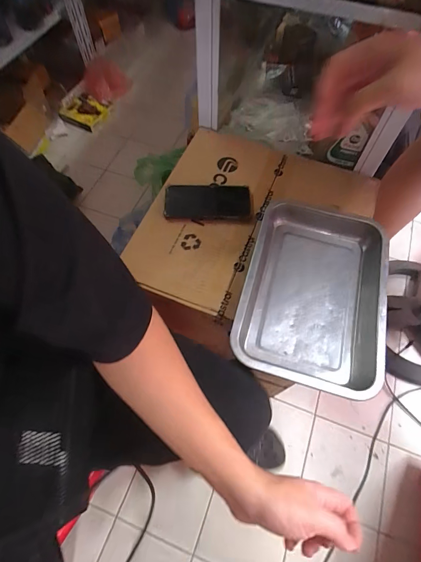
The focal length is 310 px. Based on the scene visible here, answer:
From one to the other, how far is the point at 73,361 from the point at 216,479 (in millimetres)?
178

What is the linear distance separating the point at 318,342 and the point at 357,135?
0.409 metres

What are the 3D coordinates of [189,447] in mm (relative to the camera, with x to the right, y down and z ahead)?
(-20, 160, 300)

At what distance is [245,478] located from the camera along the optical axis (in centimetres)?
28.8

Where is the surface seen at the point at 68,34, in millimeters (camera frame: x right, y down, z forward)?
(-695, -1207, 1528)

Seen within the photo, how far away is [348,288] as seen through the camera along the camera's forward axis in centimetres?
52.8

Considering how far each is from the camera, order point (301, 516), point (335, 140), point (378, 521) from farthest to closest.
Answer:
1. point (378, 521)
2. point (335, 140)
3. point (301, 516)

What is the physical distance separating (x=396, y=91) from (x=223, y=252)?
0.328 meters

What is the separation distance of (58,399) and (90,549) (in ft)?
2.080

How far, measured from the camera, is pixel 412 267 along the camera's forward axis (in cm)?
106.1

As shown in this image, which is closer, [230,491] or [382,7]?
[230,491]

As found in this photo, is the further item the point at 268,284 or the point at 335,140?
the point at 335,140

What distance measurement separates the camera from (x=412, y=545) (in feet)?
2.502

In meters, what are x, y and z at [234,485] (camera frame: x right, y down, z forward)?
(0.022, 0.188, 0.288)

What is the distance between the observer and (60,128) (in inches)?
55.60

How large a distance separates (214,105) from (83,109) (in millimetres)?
940

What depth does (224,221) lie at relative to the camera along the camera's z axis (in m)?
0.578

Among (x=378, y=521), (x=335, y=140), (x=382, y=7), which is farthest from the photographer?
(x=378, y=521)

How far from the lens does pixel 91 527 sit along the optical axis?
2.429ft

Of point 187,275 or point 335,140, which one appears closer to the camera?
point 187,275

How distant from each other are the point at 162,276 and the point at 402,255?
3.255 ft

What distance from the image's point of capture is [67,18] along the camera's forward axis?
144.8cm

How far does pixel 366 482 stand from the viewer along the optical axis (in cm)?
80.4
